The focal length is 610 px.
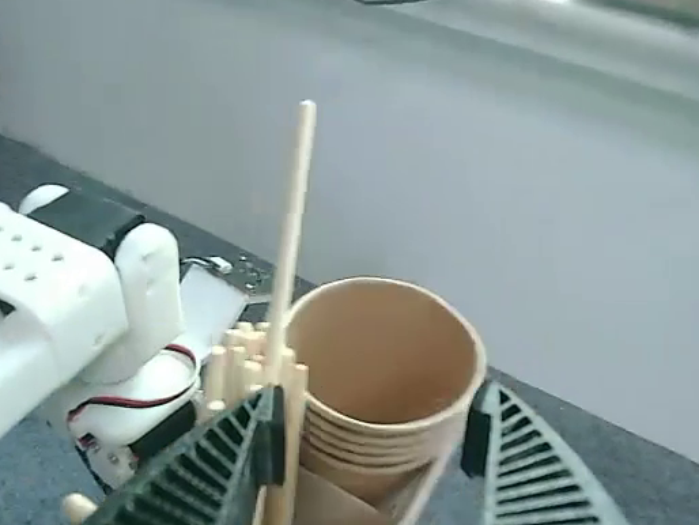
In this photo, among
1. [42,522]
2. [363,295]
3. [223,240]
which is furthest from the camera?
[223,240]

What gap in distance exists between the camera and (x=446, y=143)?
46.2 centimetres

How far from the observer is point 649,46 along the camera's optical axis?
347 mm

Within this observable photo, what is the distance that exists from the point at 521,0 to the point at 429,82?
9.5cm

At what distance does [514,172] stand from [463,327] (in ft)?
0.784

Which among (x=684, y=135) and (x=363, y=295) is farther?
(x=684, y=135)

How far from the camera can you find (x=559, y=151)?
42.5 centimetres

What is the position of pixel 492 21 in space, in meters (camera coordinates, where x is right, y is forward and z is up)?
(0.088, 0.384, 0.148)

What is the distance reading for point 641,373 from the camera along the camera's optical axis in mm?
462

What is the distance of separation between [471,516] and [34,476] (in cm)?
26.6

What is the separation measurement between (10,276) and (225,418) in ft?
0.353

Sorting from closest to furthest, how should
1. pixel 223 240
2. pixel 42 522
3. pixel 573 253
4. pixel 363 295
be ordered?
pixel 363 295 → pixel 42 522 → pixel 573 253 → pixel 223 240

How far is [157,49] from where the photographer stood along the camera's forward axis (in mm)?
561

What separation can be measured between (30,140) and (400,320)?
61.9cm

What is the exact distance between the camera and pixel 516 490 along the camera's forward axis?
9.2 centimetres

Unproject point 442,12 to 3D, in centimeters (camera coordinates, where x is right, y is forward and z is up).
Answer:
(5.9, 39.7, 15.8)

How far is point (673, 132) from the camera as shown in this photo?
38.5cm

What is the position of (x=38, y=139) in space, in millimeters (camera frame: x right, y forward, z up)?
(-356, 702, 141)

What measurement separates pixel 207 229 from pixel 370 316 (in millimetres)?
399

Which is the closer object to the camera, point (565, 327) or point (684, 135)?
point (684, 135)

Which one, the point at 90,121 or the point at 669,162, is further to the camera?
the point at 90,121

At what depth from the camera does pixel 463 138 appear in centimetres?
45.4

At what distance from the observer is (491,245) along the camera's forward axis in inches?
18.85
